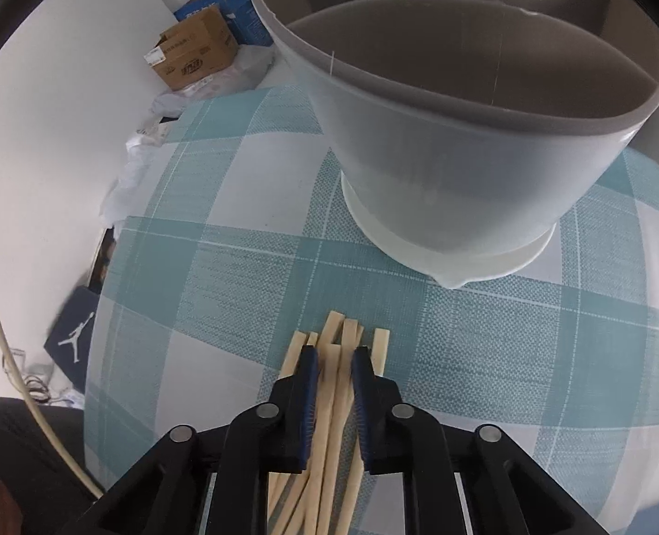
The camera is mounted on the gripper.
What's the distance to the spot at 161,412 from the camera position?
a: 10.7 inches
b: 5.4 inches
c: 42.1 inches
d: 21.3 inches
b
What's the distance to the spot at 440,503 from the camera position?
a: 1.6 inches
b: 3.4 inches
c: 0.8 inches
a
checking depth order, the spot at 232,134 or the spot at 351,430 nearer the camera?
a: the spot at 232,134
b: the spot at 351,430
b
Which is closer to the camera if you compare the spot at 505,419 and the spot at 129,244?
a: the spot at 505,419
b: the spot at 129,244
a
